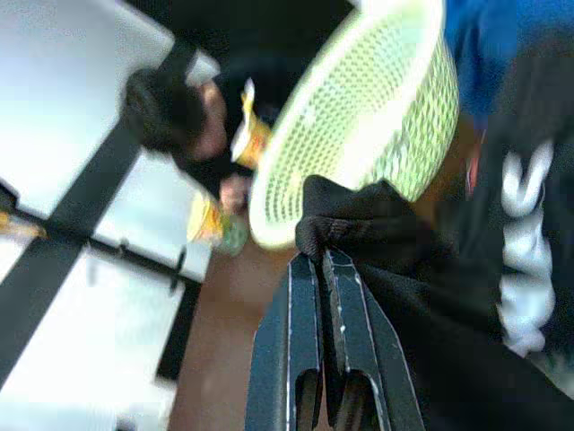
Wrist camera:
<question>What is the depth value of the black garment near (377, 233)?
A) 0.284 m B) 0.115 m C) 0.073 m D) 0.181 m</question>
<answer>B)</answer>
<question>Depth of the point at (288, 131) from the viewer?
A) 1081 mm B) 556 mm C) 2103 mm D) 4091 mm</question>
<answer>B)</answer>
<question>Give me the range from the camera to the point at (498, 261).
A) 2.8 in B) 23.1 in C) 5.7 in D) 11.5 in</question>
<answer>C)</answer>
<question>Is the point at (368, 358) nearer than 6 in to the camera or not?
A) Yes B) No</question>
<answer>A)</answer>
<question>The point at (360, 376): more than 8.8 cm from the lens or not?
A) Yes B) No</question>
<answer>B)</answer>
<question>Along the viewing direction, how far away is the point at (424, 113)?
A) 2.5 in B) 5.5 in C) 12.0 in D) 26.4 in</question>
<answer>C)</answer>
